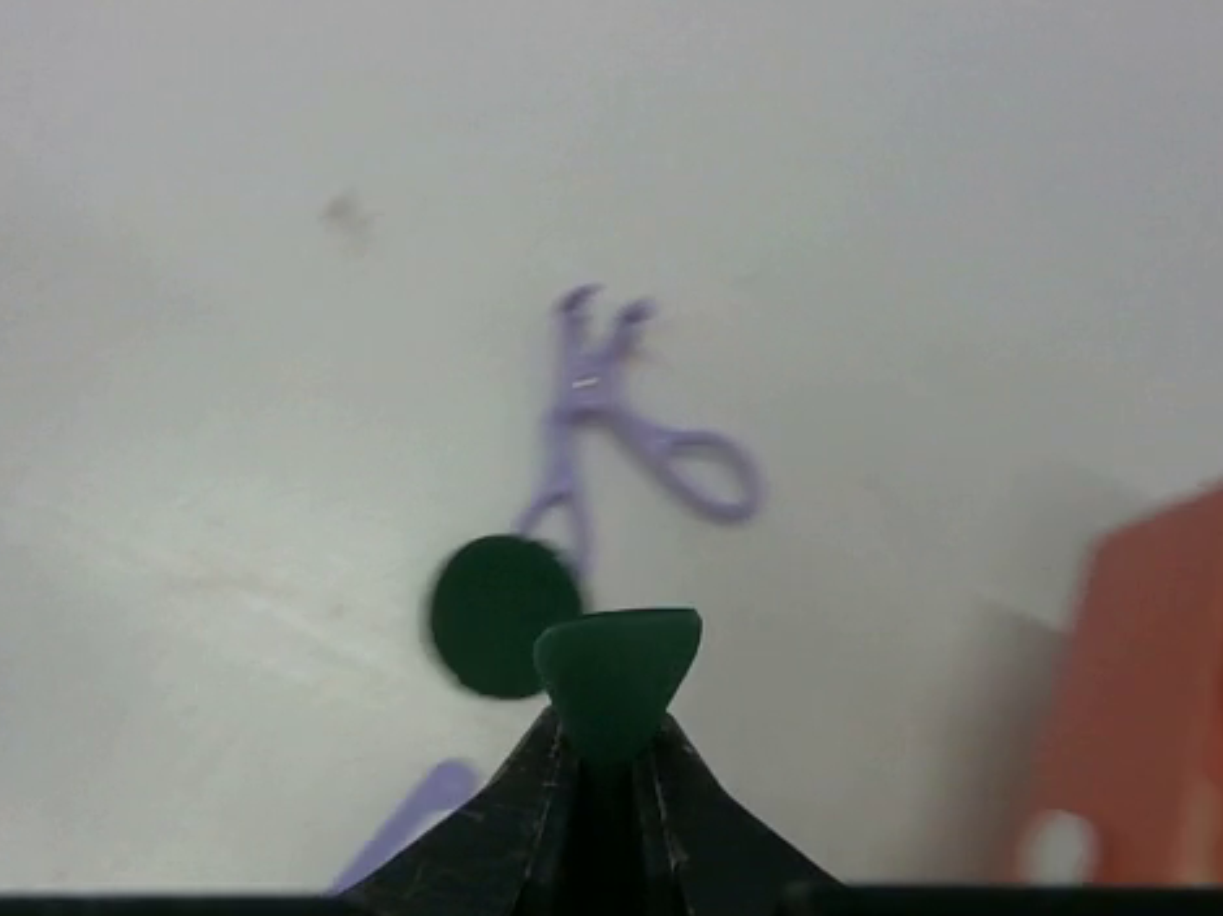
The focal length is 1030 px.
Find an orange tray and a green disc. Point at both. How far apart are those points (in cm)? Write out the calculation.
Orange tray: at (1182, 797), depth ≈ 21.3 cm
Green disc: at (506, 589), depth ≈ 32.5 cm
Difference across the image ≈ 15.8 cm
Depth difference = 32.5 − 21.3 = 11.2 cm
Total distance = √(difference across the image² + depth difference²) = √(15.8² + 11.2²) = 19.4 cm
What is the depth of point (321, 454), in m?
0.33
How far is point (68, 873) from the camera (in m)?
0.30
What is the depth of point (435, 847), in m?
0.09
